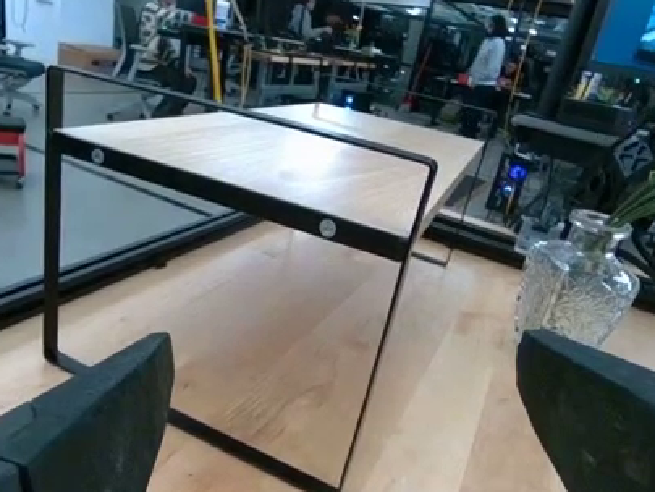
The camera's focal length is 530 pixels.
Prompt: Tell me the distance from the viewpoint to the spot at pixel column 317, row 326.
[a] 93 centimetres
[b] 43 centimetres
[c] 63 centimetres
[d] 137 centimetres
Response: b

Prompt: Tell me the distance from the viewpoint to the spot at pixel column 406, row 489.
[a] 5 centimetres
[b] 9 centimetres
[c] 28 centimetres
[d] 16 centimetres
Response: c

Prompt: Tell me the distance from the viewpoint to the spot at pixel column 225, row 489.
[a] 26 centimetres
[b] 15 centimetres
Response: a

